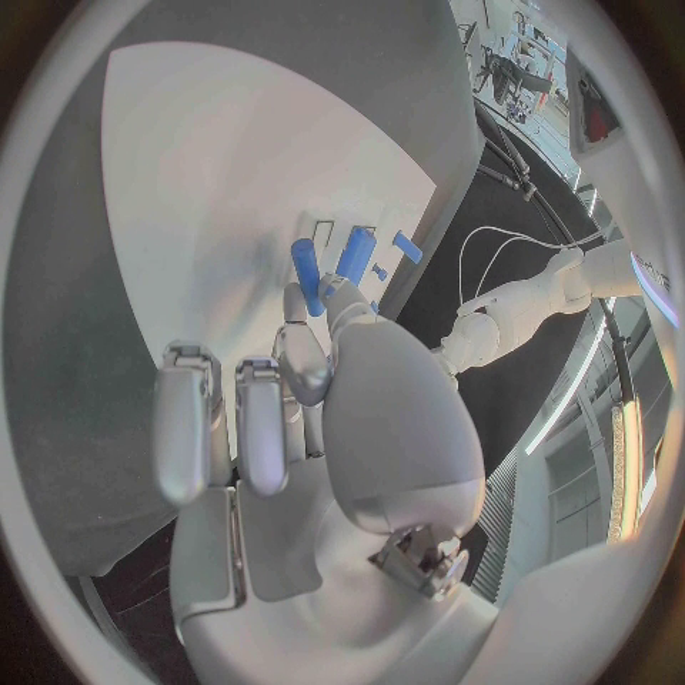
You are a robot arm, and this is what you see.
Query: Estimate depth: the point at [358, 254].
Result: 15.6 cm.
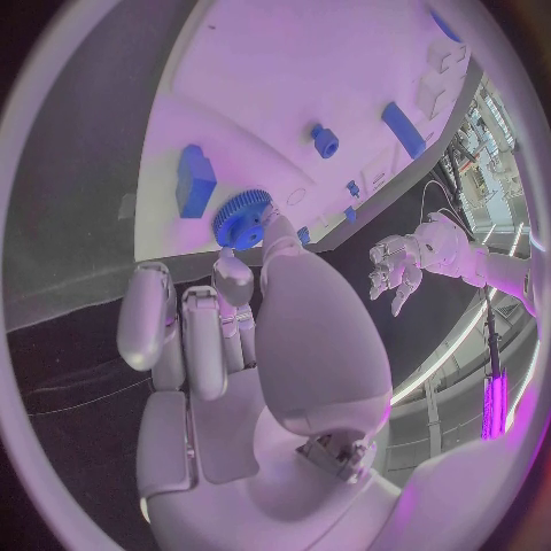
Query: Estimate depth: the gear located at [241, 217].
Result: 12.3 cm.
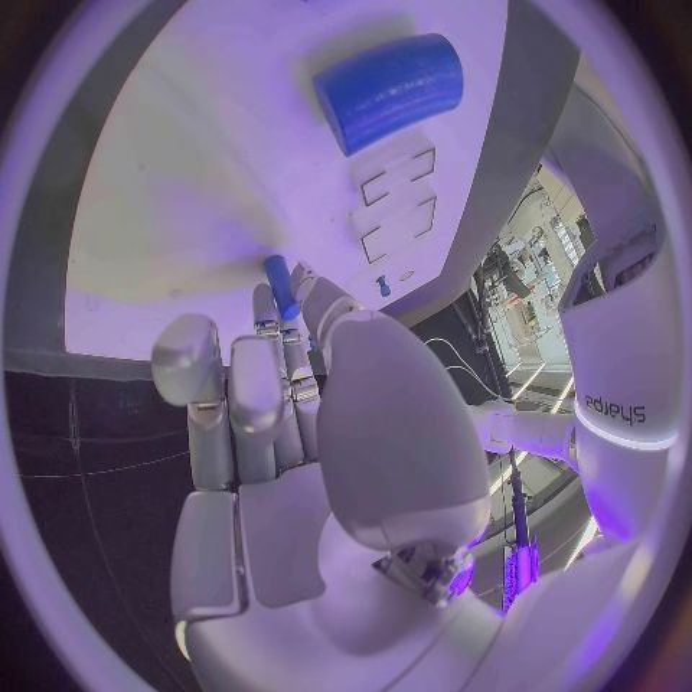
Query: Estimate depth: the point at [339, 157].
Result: 9.4 cm.
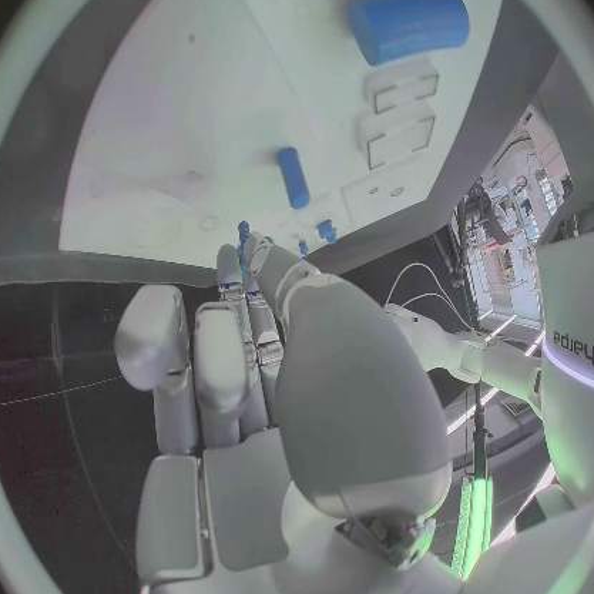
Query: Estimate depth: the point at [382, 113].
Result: 11.6 cm.
